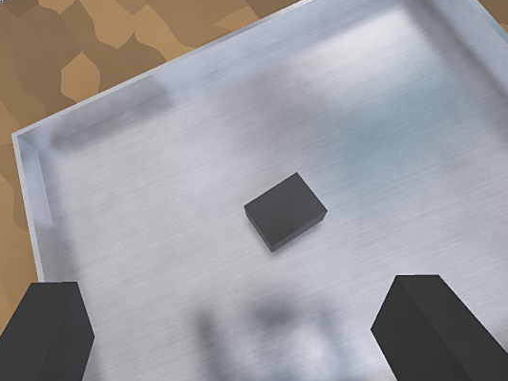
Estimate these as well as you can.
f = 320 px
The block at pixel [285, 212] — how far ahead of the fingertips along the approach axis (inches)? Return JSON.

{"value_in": 3}

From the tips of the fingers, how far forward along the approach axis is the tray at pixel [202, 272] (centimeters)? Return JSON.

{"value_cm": 7}

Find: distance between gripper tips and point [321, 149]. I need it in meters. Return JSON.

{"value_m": 0.12}

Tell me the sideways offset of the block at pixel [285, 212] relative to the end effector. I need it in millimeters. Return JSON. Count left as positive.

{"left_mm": -31}

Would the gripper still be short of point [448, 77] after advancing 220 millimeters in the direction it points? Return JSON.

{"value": false}

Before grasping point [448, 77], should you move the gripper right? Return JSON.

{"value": true}

